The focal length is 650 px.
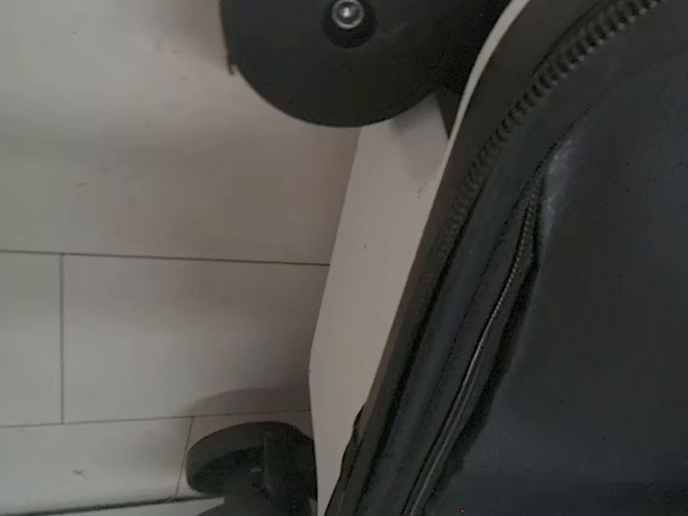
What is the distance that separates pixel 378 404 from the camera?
17.8cm

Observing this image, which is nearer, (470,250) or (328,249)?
(470,250)

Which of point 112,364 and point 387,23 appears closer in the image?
point 387,23

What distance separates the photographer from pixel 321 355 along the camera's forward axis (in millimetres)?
299

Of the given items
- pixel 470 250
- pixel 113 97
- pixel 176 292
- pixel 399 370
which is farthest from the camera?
pixel 176 292

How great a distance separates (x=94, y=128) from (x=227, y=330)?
0.115 m

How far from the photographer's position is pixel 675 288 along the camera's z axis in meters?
0.195

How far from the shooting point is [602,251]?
0.579ft

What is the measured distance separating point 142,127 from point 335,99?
9.0 cm

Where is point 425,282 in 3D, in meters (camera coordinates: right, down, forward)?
(0.019, 0.005, 0.145)

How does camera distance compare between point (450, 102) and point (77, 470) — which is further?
point (77, 470)

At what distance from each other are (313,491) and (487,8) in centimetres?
22.9

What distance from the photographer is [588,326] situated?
200 mm

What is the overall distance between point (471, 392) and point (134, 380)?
0.606 feet

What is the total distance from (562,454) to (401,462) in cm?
7.9

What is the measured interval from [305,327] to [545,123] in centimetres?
21.5

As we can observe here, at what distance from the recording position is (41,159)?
23.8 centimetres

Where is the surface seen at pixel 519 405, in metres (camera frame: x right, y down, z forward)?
(0.062, 0.048, 0.221)

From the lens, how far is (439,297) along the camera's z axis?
0.489ft

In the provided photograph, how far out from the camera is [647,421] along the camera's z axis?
251 millimetres

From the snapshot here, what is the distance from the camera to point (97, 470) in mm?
384

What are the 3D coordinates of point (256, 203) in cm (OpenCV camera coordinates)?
(-3.2, -2.1, 26.3)

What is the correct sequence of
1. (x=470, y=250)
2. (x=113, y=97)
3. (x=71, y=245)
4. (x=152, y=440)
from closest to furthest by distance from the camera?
1. (x=470, y=250)
2. (x=113, y=97)
3. (x=71, y=245)
4. (x=152, y=440)
